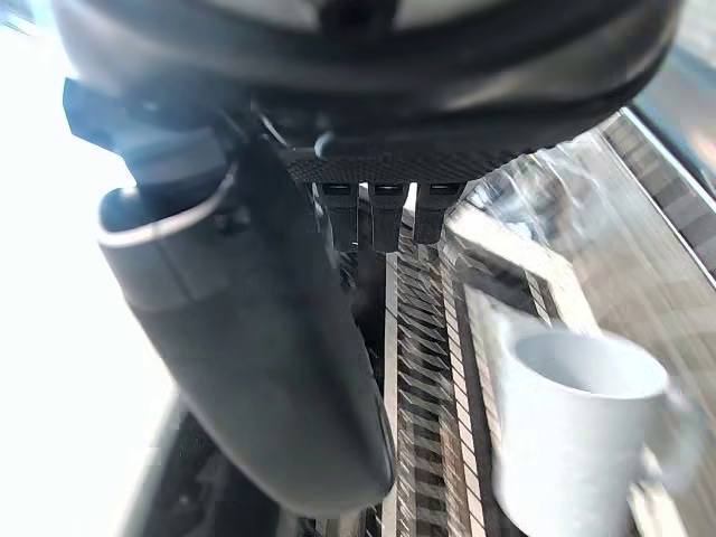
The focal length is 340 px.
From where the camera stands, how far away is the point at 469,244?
66.7 cm

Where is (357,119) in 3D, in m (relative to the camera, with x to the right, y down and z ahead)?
(-0.001, -0.025, 0.055)

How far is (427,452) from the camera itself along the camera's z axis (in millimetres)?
363

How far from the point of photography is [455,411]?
410 millimetres

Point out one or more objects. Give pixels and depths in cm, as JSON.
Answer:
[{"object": "cup", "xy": [571, 431], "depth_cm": 17.4}]

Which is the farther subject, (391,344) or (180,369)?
(391,344)

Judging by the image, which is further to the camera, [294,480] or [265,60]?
[294,480]

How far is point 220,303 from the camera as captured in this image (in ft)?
0.183

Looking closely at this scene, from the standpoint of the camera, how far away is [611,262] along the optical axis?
0.736 meters

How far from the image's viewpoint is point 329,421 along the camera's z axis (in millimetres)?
72

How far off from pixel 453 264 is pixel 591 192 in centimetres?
53.7

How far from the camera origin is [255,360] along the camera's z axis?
0.061 metres

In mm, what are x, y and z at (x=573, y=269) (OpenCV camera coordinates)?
(512, -9, 813)

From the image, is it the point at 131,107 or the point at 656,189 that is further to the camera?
the point at 656,189

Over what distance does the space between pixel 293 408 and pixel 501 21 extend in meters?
0.071

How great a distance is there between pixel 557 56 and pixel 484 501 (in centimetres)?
42.3

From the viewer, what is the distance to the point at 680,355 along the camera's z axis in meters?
0.557

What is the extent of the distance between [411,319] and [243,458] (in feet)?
1.348
